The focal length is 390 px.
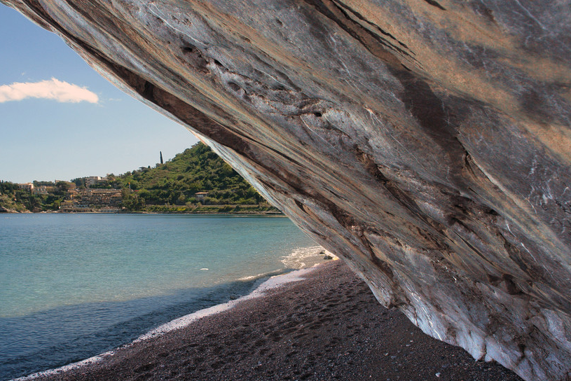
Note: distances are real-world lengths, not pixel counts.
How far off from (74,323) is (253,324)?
7926 millimetres

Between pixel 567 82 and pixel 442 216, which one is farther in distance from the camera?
pixel 442 216

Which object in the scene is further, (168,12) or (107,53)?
(107,53)

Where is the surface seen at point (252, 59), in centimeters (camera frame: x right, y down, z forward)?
(-34, -135, 396)

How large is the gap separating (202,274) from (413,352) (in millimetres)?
18828

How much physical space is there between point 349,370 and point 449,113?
564 centimetres

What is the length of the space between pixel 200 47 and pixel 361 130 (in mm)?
2004

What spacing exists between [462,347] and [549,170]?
5435 millimetres

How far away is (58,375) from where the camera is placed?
30.7ft

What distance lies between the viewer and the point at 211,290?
19.7 m

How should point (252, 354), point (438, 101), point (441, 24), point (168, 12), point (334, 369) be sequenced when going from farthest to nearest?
1. point (252, 354)
2. point (334, 369)
3. point (168, 12)
4. point (438, 101)
5. point (441, 24)

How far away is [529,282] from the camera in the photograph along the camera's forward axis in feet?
16.3

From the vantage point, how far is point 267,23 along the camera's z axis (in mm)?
3239

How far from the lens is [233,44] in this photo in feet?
12.7

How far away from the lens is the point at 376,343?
27.6 feet

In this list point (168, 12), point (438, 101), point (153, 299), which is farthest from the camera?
point (153, 299)

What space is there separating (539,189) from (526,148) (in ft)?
1.51

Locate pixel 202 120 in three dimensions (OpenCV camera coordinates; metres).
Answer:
(-1.45, -1.23, 6.67)

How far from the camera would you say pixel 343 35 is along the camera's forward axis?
3081 mm

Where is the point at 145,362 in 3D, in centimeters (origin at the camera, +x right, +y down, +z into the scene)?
(-342, 419, 933)

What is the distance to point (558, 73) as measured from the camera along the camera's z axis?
2404 mm

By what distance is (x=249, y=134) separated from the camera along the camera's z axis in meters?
5.94

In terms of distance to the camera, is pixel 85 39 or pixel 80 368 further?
pixel 80 368
